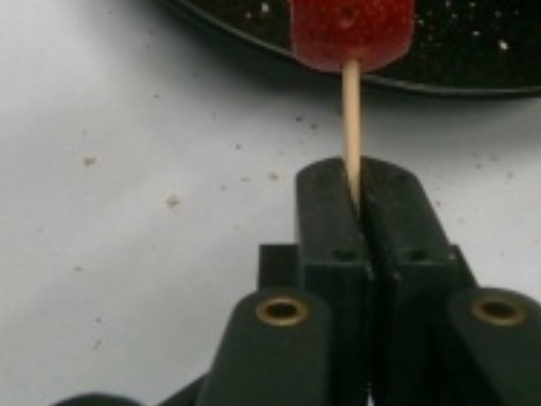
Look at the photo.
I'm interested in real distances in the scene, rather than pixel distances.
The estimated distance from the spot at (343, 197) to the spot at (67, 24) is 5 in.
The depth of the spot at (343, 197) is 4 in.
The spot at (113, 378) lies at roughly 5 in from the camera.
